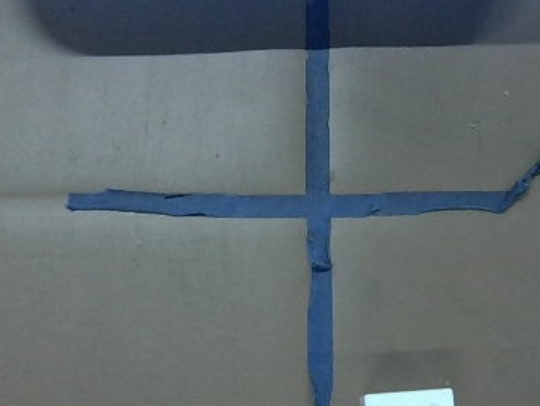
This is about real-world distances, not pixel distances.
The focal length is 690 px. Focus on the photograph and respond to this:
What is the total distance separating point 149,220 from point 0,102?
0.09 metres

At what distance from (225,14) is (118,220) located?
10.4cm

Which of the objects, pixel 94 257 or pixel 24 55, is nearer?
pixel 94 257

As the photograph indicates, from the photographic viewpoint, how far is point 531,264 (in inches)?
10.48

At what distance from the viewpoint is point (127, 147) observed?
0.980 ft

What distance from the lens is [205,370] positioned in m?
0.27

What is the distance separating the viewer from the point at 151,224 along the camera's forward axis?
287mm

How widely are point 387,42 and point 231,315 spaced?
13.7 cm

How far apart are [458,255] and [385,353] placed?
0.161ft

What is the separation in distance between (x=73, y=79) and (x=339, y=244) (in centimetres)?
13.5

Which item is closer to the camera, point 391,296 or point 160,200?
point 391,296

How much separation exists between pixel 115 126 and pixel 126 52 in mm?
35

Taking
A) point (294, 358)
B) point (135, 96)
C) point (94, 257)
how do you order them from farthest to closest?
1. point (135, 96)
2. point (94, 257)
3. point (294, 358)

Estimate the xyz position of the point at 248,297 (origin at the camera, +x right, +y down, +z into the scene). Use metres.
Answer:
(-0.008, 0.037, 0.273)

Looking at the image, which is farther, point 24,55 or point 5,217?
point 24,55

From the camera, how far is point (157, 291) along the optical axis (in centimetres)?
27.8

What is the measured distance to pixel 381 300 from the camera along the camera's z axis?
268mm

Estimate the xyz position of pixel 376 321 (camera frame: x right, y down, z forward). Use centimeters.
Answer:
(4.1, 4.6, 26.5)

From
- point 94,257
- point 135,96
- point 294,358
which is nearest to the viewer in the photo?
point 294,358

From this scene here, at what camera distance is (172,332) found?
0.27 meters

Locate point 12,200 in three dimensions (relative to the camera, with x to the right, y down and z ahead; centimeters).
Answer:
(-10.4, -0.1, 29.6)

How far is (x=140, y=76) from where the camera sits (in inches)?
12.14

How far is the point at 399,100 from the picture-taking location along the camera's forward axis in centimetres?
29.4
